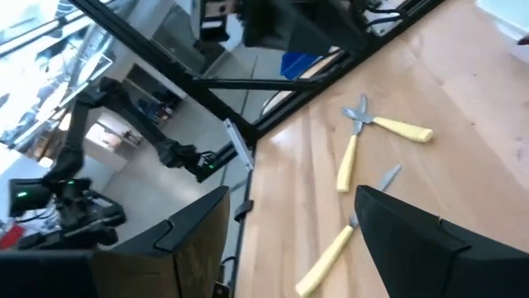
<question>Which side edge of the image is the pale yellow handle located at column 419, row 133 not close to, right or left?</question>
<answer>left</answer>
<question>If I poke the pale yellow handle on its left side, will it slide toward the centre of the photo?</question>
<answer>no</answer>
